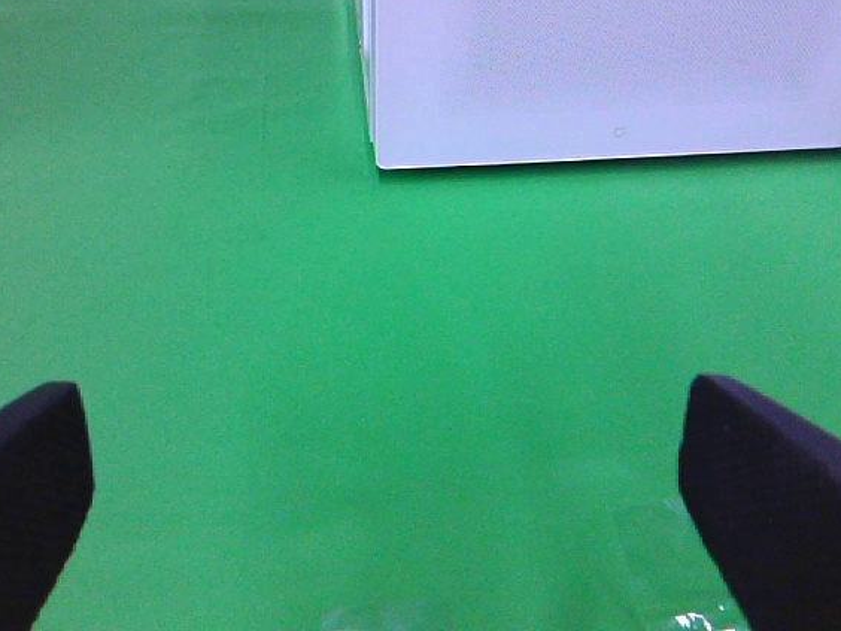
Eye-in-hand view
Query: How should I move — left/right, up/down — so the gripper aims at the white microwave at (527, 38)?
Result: right: 9.4 centimetres and up: 2.6 centimetres
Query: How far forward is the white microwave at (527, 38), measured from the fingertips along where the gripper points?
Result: ~38.5 centimetres
